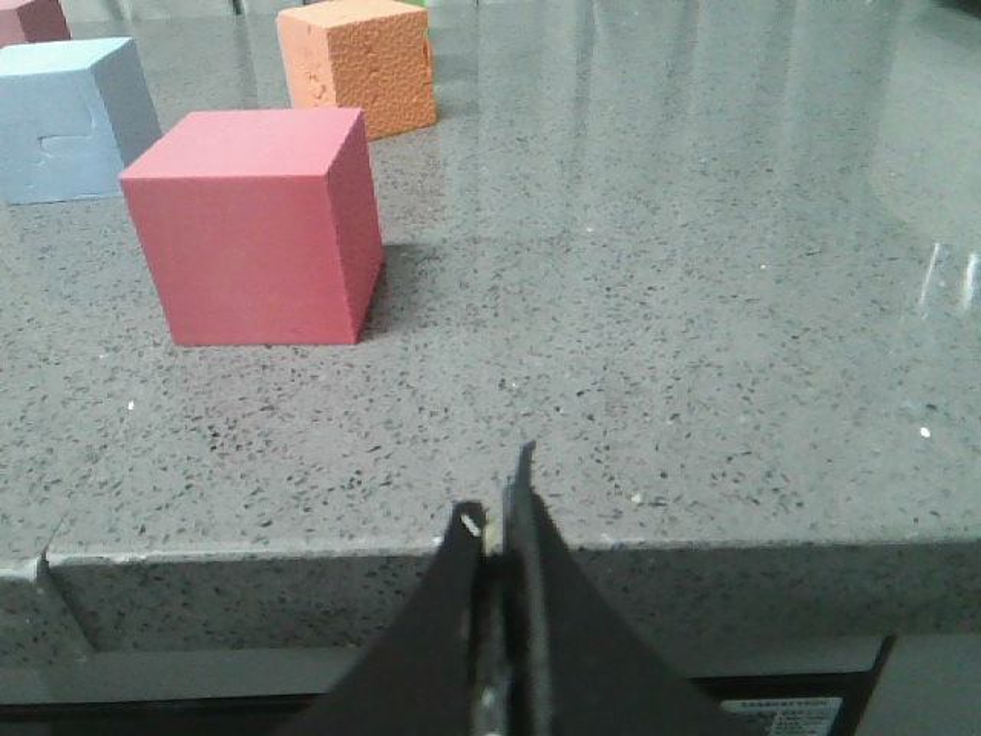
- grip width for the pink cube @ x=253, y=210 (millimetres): 80
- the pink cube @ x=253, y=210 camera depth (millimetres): 226
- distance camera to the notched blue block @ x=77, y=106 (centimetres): 34.4
